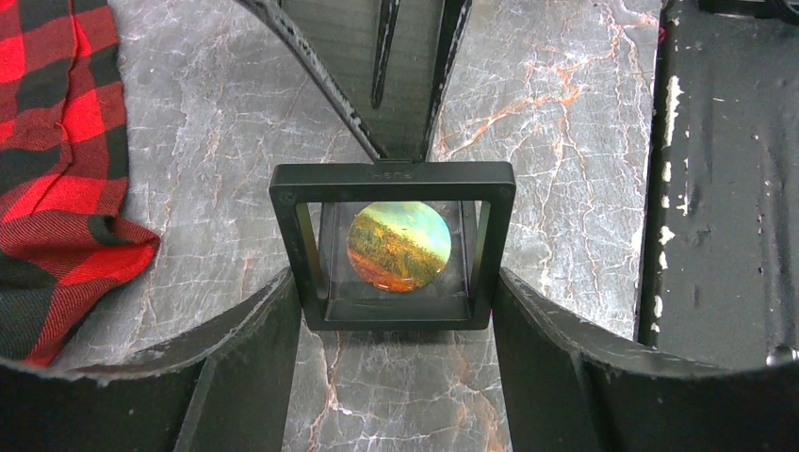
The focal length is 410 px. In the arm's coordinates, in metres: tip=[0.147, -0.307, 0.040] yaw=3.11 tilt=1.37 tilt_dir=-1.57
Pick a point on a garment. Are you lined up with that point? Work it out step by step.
Garment: pixel (75, 250)
Going straight down, the gripper lands at: (402, 282)
Error right in the image ≈ -0.153 m
Error up in the image ≈ 0.025 m
Image right, in the arm's axes = (cos(yaw), sin(yaw)) = (cos(3.11), sin(3.11)) = (-1.000, 0.032)
Image up, in the arm's axes = (-sin(yaw), cos(yaw)) = (-0.032, -1.000)
Move = error right × image right + error up × image up = -0.153 × (-1.000, 0.032) + 0.025 × (-0.032, -1.000) = (0.152, -0.030) m
New position = tip + move = (0.147, -0.307) + (0.152, -0.030) = (0.299, -0.337) m
Distance to move = √(0.152² + (-0.030)²) = 0.155 m
Lined up (within 0.02 m)? 0.155 ≥ 0.02, so no
